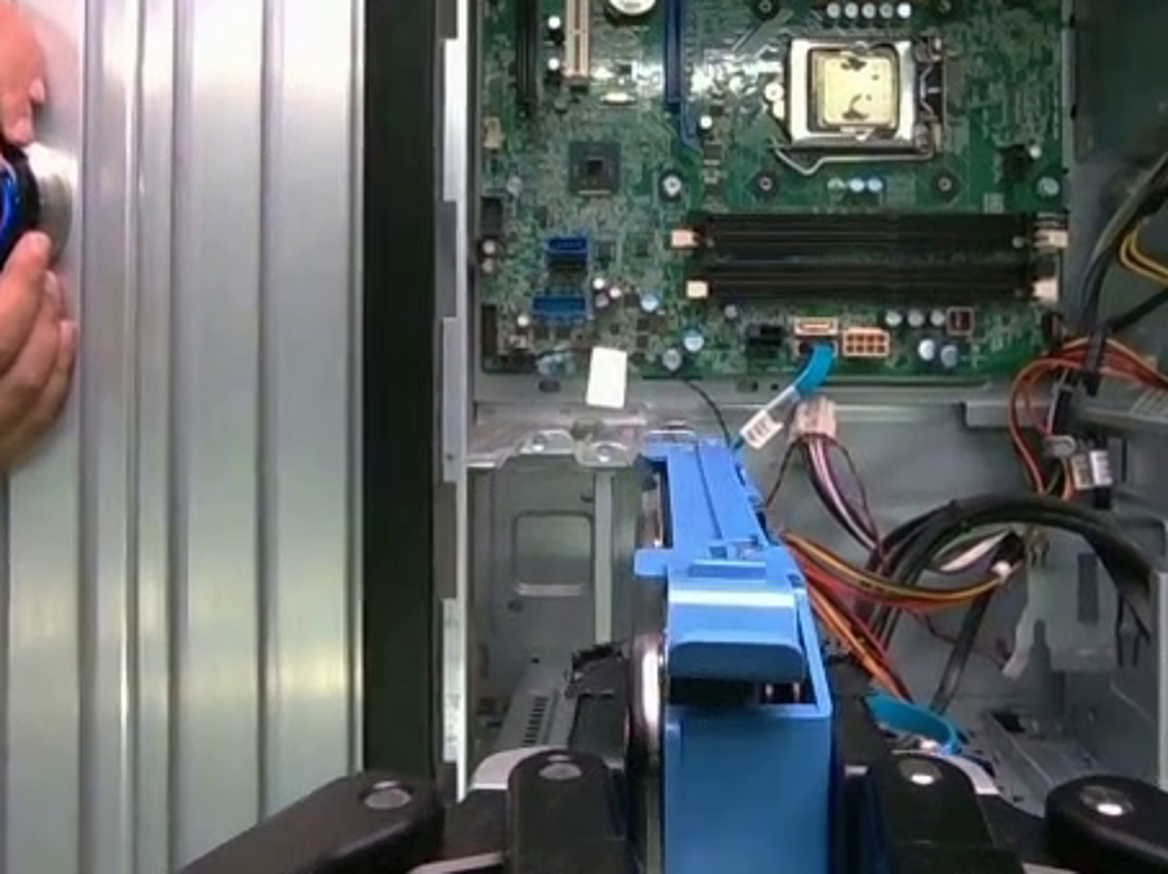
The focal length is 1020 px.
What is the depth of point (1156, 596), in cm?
28.1
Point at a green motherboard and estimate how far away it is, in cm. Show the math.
Location: (772, 68)
Opposite edges: (484, 91), (1062, 96)
Size in the image = sqrt((1062 - 484)^2 + (96 - 91)^2) = 578 px
True size: about 24.4 cm
Distance from the camera = focal length * true size / size in the image = 1020 * 24.4 / 578 = 43.1 cm
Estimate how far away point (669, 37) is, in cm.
42.8
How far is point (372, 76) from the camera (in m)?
0.27
